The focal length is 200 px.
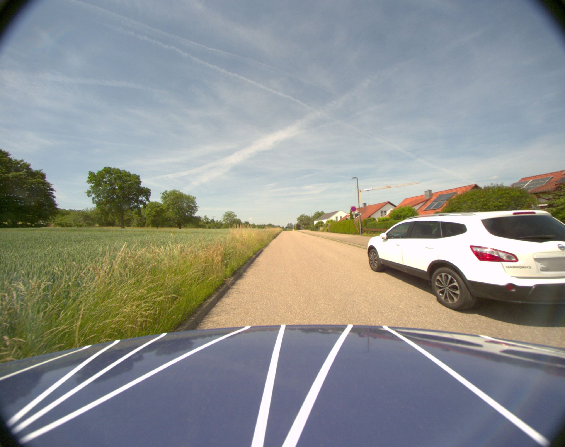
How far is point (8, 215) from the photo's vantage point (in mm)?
28706

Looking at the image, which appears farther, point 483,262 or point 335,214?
point 335,214

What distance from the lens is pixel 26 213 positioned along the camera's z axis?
1226 inches

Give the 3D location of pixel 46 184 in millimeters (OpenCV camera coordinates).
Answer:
(-39397, -6894, 32992)

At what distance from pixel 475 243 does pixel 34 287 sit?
6622 mm

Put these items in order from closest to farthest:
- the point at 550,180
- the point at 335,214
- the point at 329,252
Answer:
1. the point at 329,252
2. the point at 550,180
3. the point at 335,214

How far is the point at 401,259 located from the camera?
461 cm

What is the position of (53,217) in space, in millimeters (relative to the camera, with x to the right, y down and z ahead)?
(-41000, -1489, 35420)

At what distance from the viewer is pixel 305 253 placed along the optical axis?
1135 centimetres

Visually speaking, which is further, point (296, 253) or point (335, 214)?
point (335, 214)

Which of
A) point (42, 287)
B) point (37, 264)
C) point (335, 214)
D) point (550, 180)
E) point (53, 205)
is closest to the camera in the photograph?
point (42, 287)

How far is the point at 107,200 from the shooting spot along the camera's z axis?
215ft

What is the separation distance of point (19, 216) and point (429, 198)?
63.8 m

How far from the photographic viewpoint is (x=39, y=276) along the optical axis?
3.40m

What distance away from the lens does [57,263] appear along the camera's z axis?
422cm

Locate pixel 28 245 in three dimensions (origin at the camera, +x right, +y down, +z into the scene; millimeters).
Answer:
(-10948, 831, 8523)

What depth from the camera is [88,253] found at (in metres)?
5.87

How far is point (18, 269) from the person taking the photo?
3.95 m

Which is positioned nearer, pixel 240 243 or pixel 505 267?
pixel 505 267

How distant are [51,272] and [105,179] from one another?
8190cm

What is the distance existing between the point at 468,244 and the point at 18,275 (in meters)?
7.52

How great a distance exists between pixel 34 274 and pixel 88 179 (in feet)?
268

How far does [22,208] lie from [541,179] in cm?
6783
